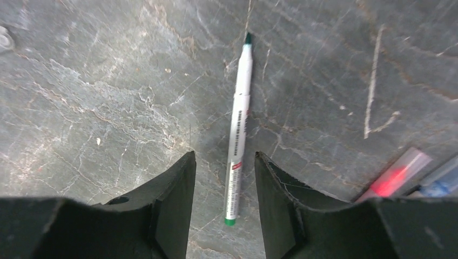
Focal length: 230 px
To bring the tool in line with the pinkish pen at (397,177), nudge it right.
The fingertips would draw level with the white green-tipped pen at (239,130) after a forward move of 0.5 in.
